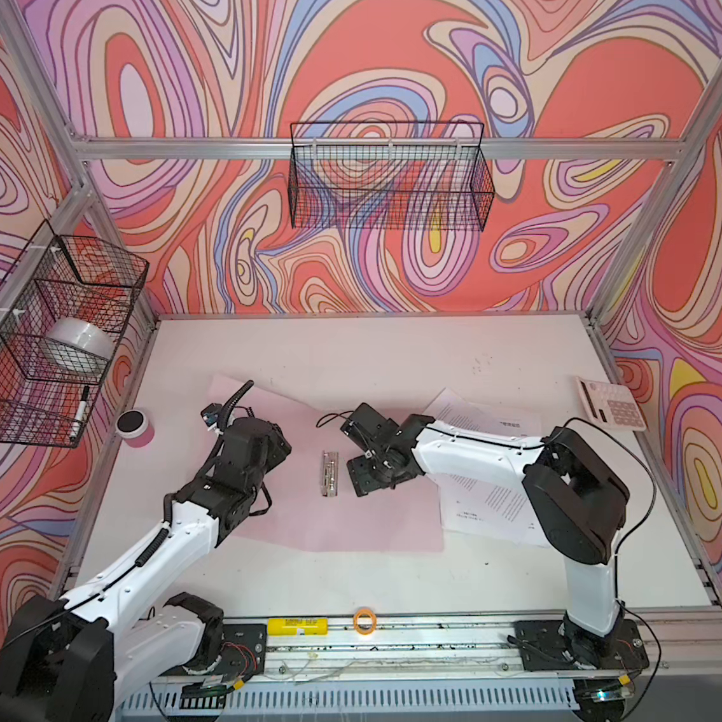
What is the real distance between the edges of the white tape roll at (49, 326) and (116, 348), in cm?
11.7
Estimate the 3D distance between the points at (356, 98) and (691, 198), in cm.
70.1
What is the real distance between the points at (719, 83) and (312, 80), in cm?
73.3
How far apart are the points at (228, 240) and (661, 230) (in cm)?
98.1
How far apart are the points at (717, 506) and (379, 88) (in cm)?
99.8
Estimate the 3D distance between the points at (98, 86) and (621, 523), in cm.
107.6
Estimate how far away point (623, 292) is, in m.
1.179
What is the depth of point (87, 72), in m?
0.829
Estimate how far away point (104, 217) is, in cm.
101.2
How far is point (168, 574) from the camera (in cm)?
51.1
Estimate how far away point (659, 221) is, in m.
1.037
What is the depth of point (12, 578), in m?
0.757
